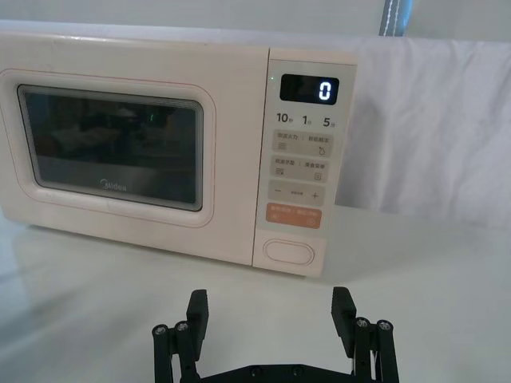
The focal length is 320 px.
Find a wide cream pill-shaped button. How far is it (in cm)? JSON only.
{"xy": [289, 251], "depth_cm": 35.2}
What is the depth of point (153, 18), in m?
0.83
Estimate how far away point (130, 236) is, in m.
0.39
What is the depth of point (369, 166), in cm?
63.4
